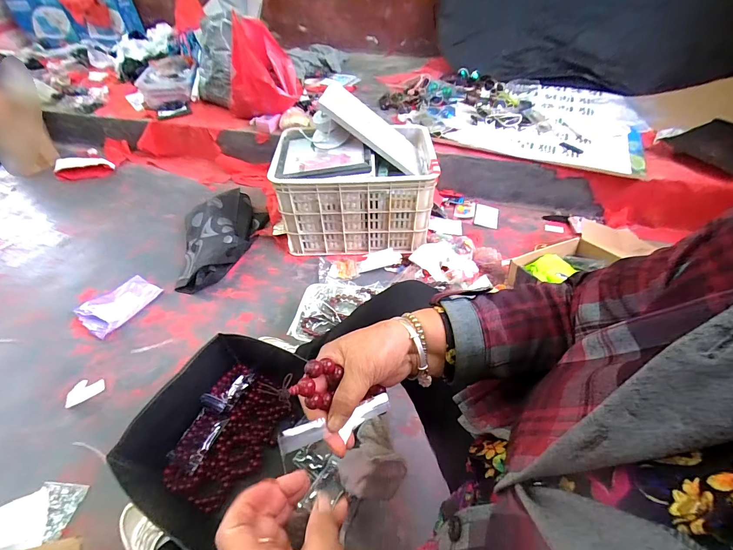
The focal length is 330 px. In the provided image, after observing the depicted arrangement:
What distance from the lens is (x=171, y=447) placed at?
70.0cm

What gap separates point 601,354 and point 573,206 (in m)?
1.237

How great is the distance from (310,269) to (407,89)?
43.95 inches

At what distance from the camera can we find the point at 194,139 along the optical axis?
5.231 ft

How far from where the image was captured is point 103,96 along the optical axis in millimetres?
1884

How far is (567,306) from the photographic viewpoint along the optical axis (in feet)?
1.084

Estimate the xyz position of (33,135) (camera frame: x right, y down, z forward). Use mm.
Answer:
(-1611, -674, 1604)

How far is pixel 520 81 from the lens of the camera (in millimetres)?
1671

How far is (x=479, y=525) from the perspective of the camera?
25.4 centimetres

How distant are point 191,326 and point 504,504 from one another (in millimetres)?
969

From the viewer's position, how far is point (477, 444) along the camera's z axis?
14.09 inches

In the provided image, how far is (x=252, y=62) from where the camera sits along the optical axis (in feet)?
4.392

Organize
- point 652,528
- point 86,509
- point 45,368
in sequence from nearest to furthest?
point 652,528 < point 86,509 < point 45,368

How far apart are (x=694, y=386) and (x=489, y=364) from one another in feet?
0.616

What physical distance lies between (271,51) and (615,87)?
163.6 centimetres

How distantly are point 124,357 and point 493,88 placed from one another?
1892 mm

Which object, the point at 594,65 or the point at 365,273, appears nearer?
the point at 365,273

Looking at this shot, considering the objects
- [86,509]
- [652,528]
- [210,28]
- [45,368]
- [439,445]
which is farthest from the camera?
[210,28]

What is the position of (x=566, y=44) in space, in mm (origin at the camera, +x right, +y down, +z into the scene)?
(953, -1096, 1578)

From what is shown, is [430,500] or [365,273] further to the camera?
[365,273]

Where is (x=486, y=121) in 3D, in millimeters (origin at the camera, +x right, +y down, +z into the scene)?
(512, -654, 1410)

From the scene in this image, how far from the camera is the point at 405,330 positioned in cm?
31.4

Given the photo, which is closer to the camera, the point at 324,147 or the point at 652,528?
the point at 652,528
